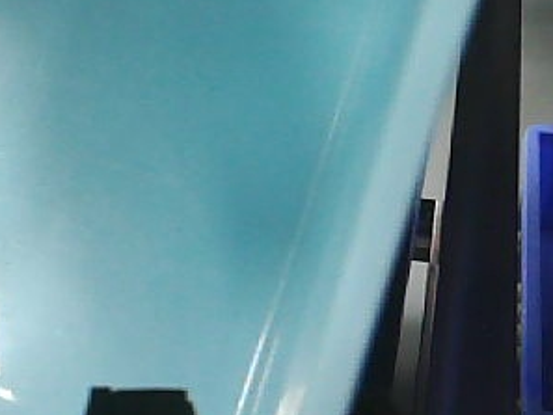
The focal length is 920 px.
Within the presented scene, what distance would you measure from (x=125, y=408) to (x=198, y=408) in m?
0.073

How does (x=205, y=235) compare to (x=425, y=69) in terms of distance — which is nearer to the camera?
(x=425, y=69)

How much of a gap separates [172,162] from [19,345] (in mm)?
47

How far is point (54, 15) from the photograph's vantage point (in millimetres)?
192

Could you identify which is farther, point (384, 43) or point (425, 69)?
point (384, 43)

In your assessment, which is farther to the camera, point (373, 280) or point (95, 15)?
point (95, 15)

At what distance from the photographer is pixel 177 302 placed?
7.11 inches

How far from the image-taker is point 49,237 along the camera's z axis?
182 millimetres

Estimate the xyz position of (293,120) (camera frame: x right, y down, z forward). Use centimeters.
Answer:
(0.3, -1.8, 18.4)

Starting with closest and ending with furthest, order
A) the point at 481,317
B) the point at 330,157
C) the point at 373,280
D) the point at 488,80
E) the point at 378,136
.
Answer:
the point at 373,280, the point at 378,136, the point at 330,157, the point at 481,317, the point at 488,80

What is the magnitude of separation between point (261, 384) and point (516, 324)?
0.297 metres

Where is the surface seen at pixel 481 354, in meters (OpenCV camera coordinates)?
(0.094, 0.068, 0.433)

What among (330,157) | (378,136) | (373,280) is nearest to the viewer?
(373,280)

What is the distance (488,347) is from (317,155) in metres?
0.281

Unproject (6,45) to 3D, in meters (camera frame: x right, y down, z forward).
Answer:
(-0.056, -0.034, 0.189)

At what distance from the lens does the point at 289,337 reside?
0.161 meters

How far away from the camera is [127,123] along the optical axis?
18.9 centimetres

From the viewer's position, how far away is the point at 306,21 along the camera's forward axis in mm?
186

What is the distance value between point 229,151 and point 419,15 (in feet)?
0.168

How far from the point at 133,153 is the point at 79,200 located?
0.048 ft

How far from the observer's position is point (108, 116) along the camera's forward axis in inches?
7.43

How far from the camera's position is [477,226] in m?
0.447

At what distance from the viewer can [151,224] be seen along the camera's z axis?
0.606 ft
